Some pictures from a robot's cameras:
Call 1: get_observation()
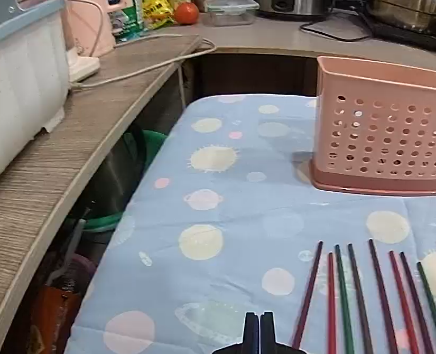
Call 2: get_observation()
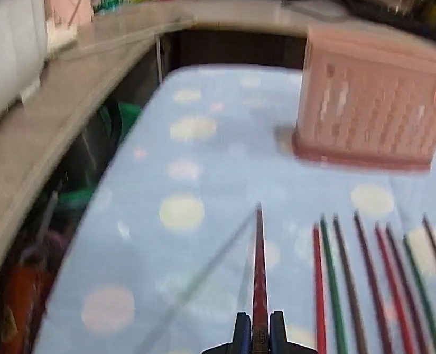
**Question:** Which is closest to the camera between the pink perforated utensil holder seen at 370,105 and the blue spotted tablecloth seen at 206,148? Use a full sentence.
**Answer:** Comparing the pink perforated utensil holder seen at 370,105 with the blue spotted tablecloth seen at 206,148, the nearer to the camera is the pink perforated utensil holder.

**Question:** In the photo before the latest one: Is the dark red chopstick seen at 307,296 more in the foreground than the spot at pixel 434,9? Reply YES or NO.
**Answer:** YES

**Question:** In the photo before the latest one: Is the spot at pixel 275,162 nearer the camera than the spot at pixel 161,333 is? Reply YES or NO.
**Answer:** NO

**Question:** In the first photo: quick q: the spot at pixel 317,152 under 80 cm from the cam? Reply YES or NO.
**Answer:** YES

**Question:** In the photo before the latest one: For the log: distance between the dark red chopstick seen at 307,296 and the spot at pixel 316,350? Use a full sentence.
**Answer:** From the dark red chopstick seen at 307,296 to the spot at pixel 316,350 it is 5.3 cm.

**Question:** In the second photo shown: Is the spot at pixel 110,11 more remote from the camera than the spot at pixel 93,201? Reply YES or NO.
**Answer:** YES

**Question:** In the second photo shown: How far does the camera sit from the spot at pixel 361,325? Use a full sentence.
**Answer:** The image puts the spot at pixel 361,325 at a depth of 22.4 cm.

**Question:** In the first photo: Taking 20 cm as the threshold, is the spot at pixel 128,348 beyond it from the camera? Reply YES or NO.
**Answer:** YES

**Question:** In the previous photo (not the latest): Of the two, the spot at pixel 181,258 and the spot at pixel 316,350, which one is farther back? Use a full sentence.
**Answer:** Comparing how far the spot at pixel 181,258 and the spot at pixel 316,350 are from the camera, the farther is the spot at pixel 181,258.

